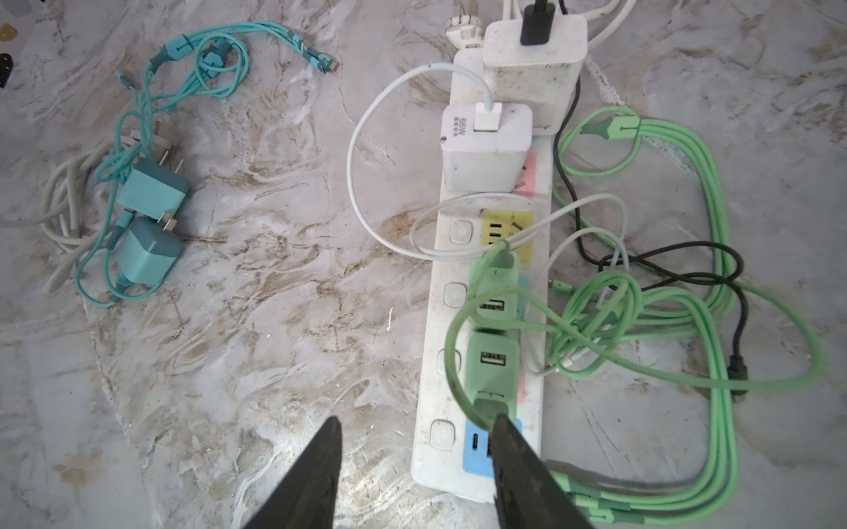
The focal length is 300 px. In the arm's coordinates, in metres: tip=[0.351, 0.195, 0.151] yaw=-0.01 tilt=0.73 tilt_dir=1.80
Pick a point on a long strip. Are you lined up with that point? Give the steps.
Long strip: pixel (440, 399)
Where the gripper would land, going straight down: (450, 387)
Offset right in the picture ≈ -0.007 m
Offset up in the picture ≈ -0.007 m
Picture right, in the arm's axes = (cos(yaw), sin(yaw)) = (cos(-0.01), sin(-0.01)) = (1.000, -0.010)
Picture up, in the arm's axes = (-sin(yaw), cos(yaw)) = (0.010, 1.000)
Move = offset right * picture right + offset up * picture up = -0.007 * (1.000, -0.010) + (-0.007) * (0.010, 1.000) = (-0.007, -0.007) m
New position = tip + move = (0.351, 0.195) + (-0.007, -0.007) = (0.344, 0.188) m
Distance to move = sqrt((-0.007)^2 + (-0.007)^2) = 0.010 m
Lined up (within 0.02 m)? 0.010 < 0.02, so yes
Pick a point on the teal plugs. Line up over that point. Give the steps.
Teal plugs: pixel (153, 191)
Where the gripper would land, going straight down: (450, 387)
Offset right in the picture ≈ -0.270 m
Offset up in the picture ≈ 0.148 m
Picture right, in the arm's axes = (cos(yaw), sin(yaw)) = (cos(-0.01), sin(-0.01)) = (1.000, -0.010)
Picture up, in the arm's axes = (-sin(yaw), cos(yaw)) = (0.010, 1.000)
Move = offset right * picture right + offset up * picture up = -0.270 * (1.000, -0.010) + 0.148 * (0.010, 1.000) = (-0.269, 0.151) m
New position = tip + move = (0.351, 0.195) + (-0.269, 0.151) = (0.082, 0.346) m
Distance to move = sqrt((-0.269)^2 + 0.151^2) = 0.308 m
Lined up before the move (within 0.02 m)? 0.308 >= 0.02, so no
